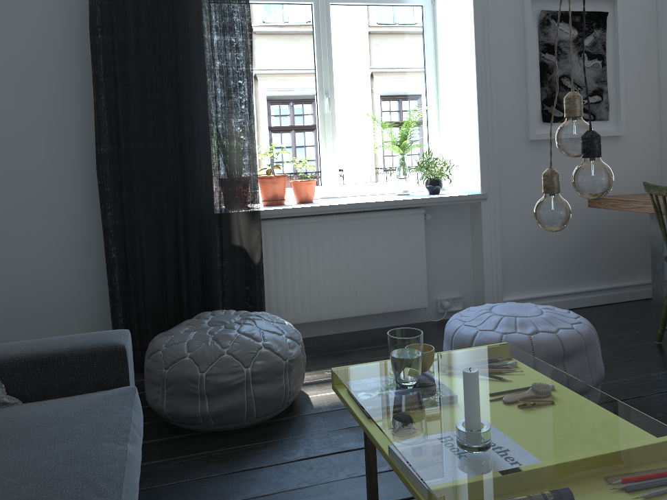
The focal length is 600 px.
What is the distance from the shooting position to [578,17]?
3651 mm

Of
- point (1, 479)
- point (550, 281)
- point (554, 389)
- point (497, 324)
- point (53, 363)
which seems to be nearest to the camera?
point (1, 479)

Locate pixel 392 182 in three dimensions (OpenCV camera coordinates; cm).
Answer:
(39, -45, 397)

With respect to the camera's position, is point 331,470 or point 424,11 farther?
point 424,11

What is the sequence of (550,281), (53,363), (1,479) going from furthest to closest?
(550,281), (53,363), (1,479)

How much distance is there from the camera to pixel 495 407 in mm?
9106

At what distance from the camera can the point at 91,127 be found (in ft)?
9.79

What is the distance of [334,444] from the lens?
227cm

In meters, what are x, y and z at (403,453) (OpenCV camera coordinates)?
(1.12, 3.25, 10.18)

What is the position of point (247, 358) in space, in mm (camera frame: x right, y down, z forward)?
(-329, 409, 2364)

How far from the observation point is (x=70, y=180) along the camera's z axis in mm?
2995

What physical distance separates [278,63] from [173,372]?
2106 millimetres

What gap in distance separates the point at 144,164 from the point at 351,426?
5.16 ft

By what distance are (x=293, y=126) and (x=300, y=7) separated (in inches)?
29.5

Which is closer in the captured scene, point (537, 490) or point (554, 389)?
point (554, 389)

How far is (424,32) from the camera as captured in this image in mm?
3896

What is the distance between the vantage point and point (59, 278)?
3050 mm

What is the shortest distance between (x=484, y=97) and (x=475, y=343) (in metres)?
1.78

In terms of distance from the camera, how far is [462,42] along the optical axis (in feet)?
11.8

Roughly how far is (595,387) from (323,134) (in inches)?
86.0

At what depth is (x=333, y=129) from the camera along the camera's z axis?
381cm

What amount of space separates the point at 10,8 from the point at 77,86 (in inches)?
18.7

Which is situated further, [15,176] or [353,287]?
[353,287]
